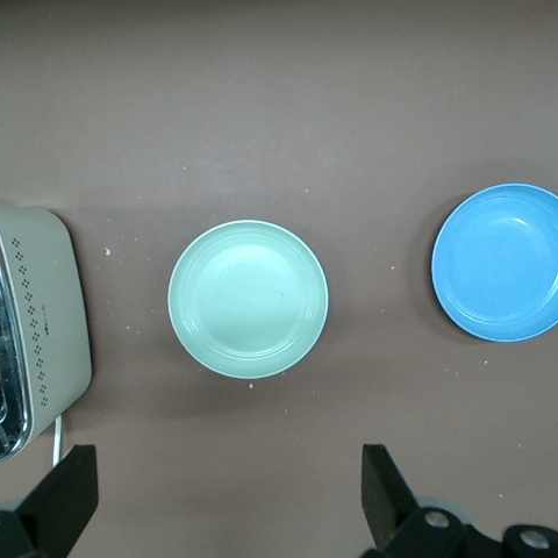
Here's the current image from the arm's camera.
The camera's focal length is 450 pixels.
Prompt: Is the strip of image to the left of the toaster narrower than the strip to its right?
A: no
B: yes
Response: B

Prompt: If I widen the canvas only on the side where the toaster lies relative to the gripper, do I extend the right or left edge?
A: right
B: left
Response: B

